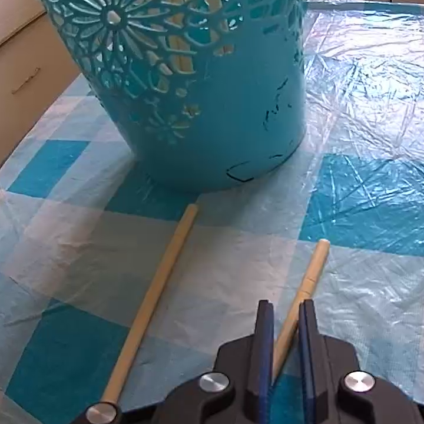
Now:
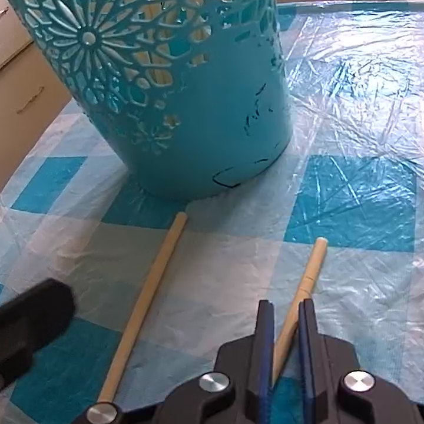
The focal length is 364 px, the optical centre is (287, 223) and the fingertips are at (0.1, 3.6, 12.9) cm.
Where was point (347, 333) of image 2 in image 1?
[363, 334]
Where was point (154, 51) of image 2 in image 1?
[181, 36]
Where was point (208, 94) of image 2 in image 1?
[230, 85]
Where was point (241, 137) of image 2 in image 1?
[259, 131]
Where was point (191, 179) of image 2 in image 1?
[204, 171]
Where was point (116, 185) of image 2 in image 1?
[121, 173]
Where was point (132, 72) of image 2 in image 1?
[155, 57]
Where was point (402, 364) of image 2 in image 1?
[417, 367]
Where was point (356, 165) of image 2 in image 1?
[371, 166]
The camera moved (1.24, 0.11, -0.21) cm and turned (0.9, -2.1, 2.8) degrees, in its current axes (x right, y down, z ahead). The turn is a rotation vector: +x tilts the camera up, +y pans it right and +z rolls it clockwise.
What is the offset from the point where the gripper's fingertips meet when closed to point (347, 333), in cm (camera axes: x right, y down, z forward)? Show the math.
Same point in image 1: (363, 334)
Lens distortion: small
With the camera's turn undone = (363, 334) rotated by (-0.9, 2.1, -2.8) degrees = (383, 337)
Parallax in x = 383 - 347 = 36 px
Pixels from centre = 383 - 287 = 96 px
Depth = (focal length * move right - pixels from centre * move ahead) / parallax = (364 * 1.24 - 96 * (-0.21)) / 36 = (451.36 - (-20.16)) / 36 = 471.52 / 36 = 13.1 cm
Right of the camera = (x - centre x) * depth / focal length = (347 - 287) * 13.1 / 364 = 2.2 cm
Down from the camera = (y - centre y) * depth / focal length = (333 - 223) * 13.1 / 364 = 4.0 cm
Offset = (right, down, depth) - fingertips = (2.2, 4.0, 13.1) - (0.1, 3.6, 12.9) = (2.1, 0.4, 0.2) cm
Between the fingers? maybe
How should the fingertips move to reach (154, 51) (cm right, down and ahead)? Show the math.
Same point in image 1: (181, 36)
Lens distortion: too large to triangulate
Estimated depth: about 11.4 cm
Right of the camera: about -4.8 cm
Down from the camera: about -6.2 cm
Offset = (right, down, depth) - fingertips = (-4.8, -6.2, 11.4) - (0.1, 3.6, 12.9) = (-4.9, -9.8, -1.5) cm
Between the fingers? no
